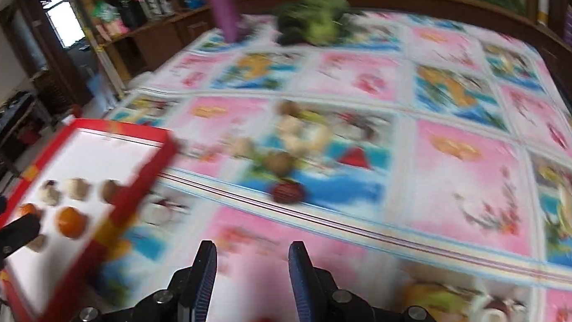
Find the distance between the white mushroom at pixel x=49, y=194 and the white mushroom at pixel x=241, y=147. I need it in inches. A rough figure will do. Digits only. 10
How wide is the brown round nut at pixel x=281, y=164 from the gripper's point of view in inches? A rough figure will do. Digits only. 1
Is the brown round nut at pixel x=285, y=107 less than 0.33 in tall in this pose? no
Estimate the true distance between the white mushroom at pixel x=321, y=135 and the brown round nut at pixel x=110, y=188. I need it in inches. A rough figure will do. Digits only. 9
